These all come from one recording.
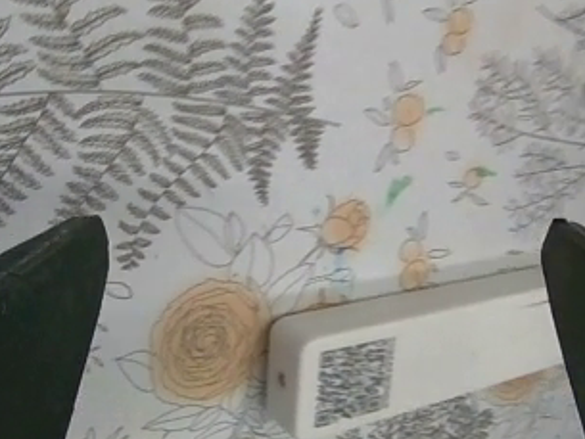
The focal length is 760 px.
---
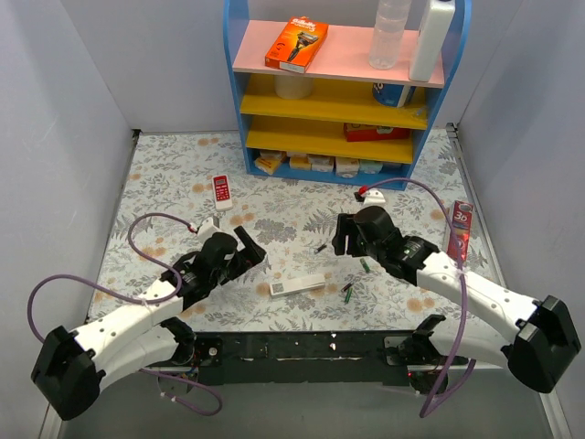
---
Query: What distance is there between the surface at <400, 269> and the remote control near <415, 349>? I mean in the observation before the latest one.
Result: 1.2 inches.
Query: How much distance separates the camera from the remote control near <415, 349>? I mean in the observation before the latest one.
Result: 9.9 inches.
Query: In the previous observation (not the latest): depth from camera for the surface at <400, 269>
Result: 10.5 inches.
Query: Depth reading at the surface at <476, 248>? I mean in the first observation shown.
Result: 11.3 inches.
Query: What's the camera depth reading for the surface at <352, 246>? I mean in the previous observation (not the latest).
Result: 10.0 inches.
